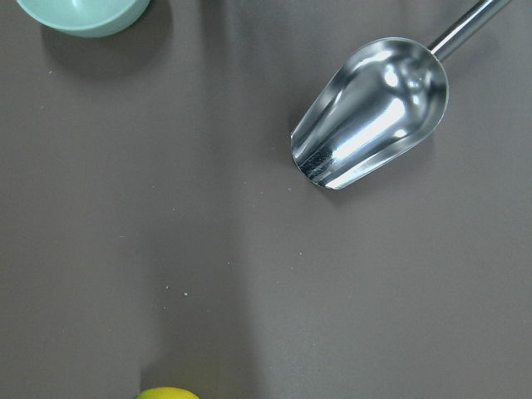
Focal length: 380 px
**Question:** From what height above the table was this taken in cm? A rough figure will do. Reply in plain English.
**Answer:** The camera is at 37 cm.

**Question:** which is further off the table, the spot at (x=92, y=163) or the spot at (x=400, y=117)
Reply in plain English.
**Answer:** The spot at (x=400, y=117) is higher.

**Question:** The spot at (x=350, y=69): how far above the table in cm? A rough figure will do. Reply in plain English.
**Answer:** Its height is 4 cm.

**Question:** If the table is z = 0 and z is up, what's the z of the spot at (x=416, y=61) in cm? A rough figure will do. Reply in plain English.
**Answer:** Its height is 4 cm.

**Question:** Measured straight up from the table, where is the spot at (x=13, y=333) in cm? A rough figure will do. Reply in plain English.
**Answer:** Its height is 0 cm.

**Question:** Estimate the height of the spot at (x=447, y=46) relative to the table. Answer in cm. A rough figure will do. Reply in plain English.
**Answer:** It's 4 cm up.

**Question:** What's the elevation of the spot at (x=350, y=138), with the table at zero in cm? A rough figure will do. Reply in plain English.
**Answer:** It's 2 cm up.

